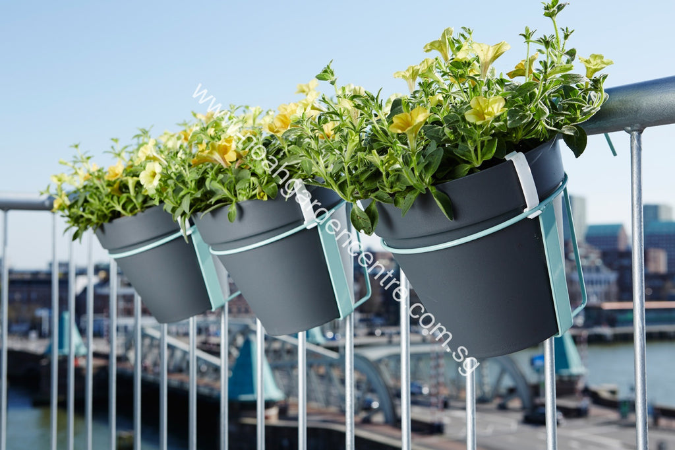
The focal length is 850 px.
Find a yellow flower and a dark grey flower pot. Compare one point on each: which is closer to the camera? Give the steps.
Yellow flower: pixel (217, 152), depth: about 116.4 cm
Dark grey flower pot: pixel (486, 264), depth: about 94.7 cm
Depths: 94.7 < 116.4
Answer: dark grey flower pot
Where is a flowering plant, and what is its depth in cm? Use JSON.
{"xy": [232, 158], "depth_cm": 115.7}
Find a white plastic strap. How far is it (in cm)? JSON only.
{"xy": [525, 181], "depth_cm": 92.1}
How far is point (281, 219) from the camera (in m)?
1.143
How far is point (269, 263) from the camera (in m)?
1.157
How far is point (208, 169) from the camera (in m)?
1.202
